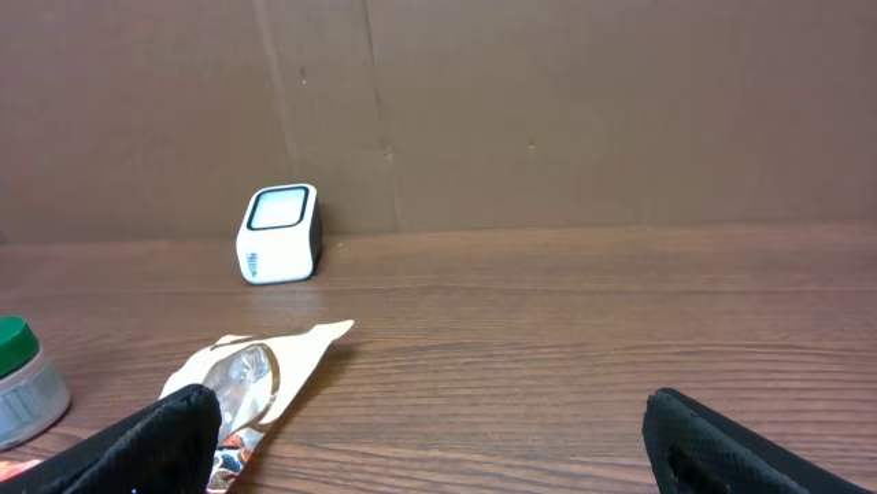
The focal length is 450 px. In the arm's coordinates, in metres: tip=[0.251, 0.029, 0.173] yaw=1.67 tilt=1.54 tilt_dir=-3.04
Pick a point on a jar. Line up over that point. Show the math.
Jar: at (34, 395)
Where the gripper would land: below the picture
Offset right in the picture ≈ -0.328 m
Offset up in the picture ≈ 0.182 m
Picture right, in the arm's axes = (cos(yaw), sin(yaw)) = (cos(1.67), sin(1.67)) = (-0.099, 0.995)
Picture up, in the arm's axes = (-sin(yaw), cos(yaw)) = (-0.995, -0.099)
Move = offset right × picture right + offset up × picture up = -0.328 × (-0.099, 0.995) + 0.182 × (-0.995, -0.099) = (-0.149, -0.344) m
New position = tip + move = (0.251, 0.029) + (-0.149, -0.344) = (0.102, -0.315) m
Length of the move = √((-0.149)² + (-0.344)²) = 0.375 m
Lined up before the move (within 0.02 m)? 0.375 ≥ 0.02, so no
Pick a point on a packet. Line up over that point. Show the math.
Packet: at (254, 369)
Where the gripper would land: below the picture
Offset right in the picture ≈ -0.154 m
Offset up in the picture ≈ 0.189 m
Picture right, in the arm's axes = (cos(yaw), sin(yaw)) = (cos(1.67), sin(1.67)) = (-0.099, 0.995)
Picture up, in the arm's axes = (-sin(yaw), cos(yaw)) = (-0.995, -0.099)
Move = offset right × picture right + offset up × picture up = -0.154 × (-0.099, 0.995) + 0.189 × (-0.995, -0.099) = (-0.173, -0.172) m
New position = tip + move = (0.251, 0.029) + (-0.173, -0.172) = (0.078, -0.143) m
Length of the move = √((-0.173)² + (-0.172)²) = 0.244 m
Lined up before the move (within 0.02 m)? 0.244 ≥ 0.02, so no
